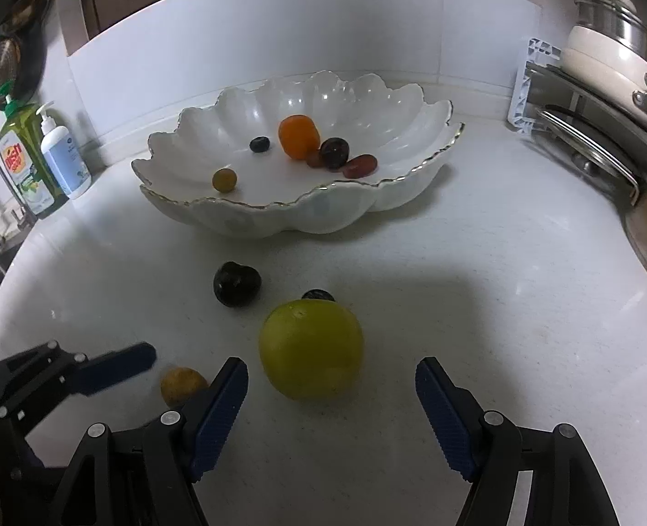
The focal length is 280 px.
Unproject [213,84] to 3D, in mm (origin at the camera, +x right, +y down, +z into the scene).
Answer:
(-165, -272, 340)

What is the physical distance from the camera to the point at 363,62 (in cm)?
33.2

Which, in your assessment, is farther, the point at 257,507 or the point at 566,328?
the point at 566,328

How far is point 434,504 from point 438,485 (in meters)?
0.010

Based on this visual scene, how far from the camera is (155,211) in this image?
0.257m

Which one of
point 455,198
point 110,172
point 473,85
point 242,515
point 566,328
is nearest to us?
point 242,515

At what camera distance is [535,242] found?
0.617 feet

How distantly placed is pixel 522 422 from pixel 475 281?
0.097 meters

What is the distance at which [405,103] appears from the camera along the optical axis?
25.8 cm

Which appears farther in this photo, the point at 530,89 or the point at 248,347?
the point at 530,89

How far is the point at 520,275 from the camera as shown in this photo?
16.8 centimetres

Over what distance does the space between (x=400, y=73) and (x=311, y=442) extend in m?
0.450

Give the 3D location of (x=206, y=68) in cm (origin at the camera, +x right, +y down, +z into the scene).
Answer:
(-17.4, -29.0, 31.8)

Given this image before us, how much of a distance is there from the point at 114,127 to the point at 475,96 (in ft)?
1.998

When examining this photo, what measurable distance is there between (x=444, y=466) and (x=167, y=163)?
0.309 meters

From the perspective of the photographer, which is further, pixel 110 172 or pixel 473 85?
pixel 110 172

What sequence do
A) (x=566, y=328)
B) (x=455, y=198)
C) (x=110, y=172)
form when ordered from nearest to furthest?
(x=566, y=328), (x=455, y=198), (x=110, y=172)

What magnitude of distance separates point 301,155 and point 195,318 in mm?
174

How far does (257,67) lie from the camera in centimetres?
33.1

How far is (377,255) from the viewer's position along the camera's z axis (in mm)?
190

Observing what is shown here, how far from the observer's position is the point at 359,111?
294 millimetres

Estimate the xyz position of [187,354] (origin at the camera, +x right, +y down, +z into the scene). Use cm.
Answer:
(-8.4, 5.5, 15.2)

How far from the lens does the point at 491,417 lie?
6.5cm
